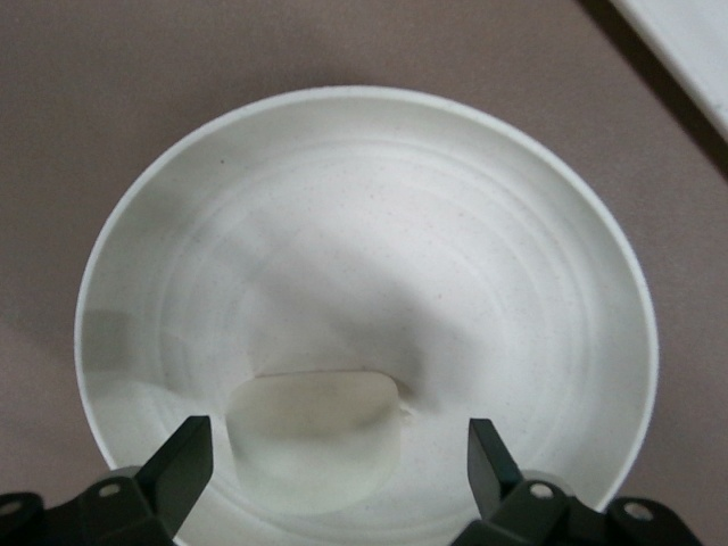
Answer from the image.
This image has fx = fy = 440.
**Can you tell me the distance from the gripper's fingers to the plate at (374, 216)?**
About 9 cm.

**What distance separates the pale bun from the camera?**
About 16 cm.

